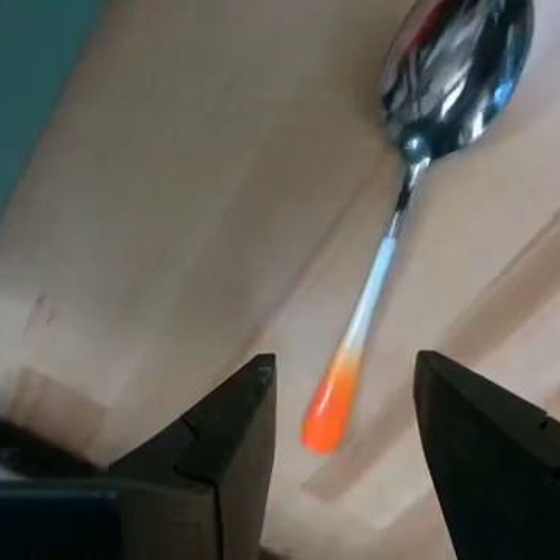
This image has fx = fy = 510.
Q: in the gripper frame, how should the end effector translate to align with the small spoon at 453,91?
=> right: 2.9 centimeters, up: 5.8 centimeters
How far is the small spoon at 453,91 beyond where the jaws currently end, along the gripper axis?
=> roughly 4.3 centimeters
